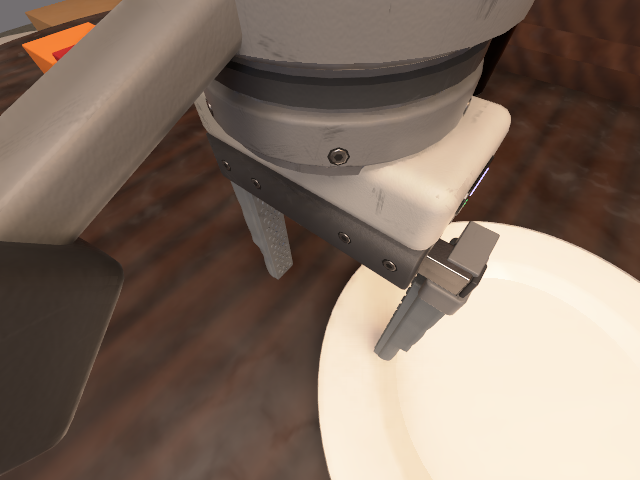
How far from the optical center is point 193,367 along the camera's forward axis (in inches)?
7.74

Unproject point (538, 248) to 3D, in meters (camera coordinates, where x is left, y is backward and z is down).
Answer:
(-0.177, -0.231, 0.007)

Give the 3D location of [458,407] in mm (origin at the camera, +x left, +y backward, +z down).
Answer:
(-85, -175, 103)

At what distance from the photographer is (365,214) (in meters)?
0.068

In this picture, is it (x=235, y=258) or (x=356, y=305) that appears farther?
(x=235, y=258)

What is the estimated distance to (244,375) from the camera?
19.3 centimetres

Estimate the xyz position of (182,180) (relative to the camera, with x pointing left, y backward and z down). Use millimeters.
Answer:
(146, -302, -63)

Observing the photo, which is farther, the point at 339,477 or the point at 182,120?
the point at 182,120

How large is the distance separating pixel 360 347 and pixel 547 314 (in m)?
0.140

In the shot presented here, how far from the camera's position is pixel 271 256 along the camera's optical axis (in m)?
0.181

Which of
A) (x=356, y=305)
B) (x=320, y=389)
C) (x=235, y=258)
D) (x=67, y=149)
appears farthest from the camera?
(x=235, y=258)

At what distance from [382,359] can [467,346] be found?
0.061 meters

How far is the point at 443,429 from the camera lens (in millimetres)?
169

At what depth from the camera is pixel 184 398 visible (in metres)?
0.186

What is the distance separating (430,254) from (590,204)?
0.298 m

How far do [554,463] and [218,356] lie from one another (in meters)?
0.211

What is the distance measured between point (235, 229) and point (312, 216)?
0.630 feet

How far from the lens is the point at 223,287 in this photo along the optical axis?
231 mm

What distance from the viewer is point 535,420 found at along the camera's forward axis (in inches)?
6.71

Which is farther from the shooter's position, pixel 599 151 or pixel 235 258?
pixel 599 151

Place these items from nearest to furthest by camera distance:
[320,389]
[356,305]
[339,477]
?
[339,477] → [320,389] → [356,305]

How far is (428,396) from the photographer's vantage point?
17.9 centimetres

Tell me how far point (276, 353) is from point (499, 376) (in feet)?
0.486
